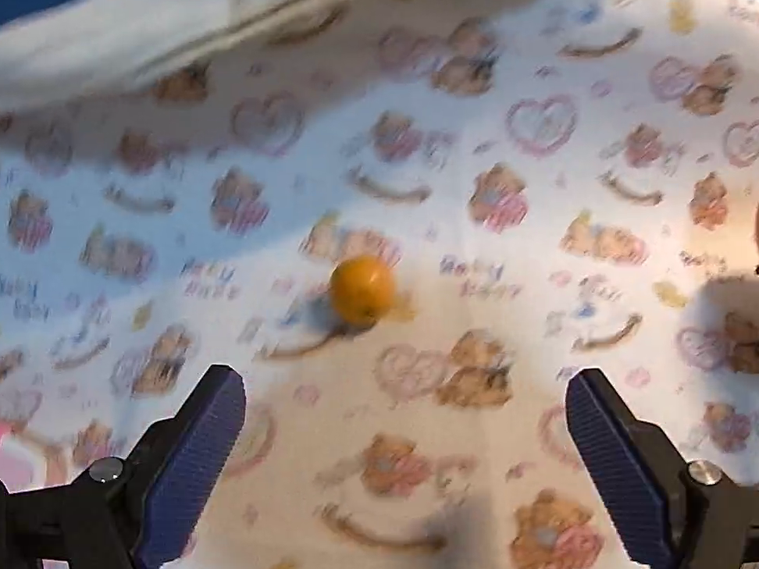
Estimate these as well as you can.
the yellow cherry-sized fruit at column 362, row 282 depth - 19.2 cm
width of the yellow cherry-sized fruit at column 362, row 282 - 2.7 cm
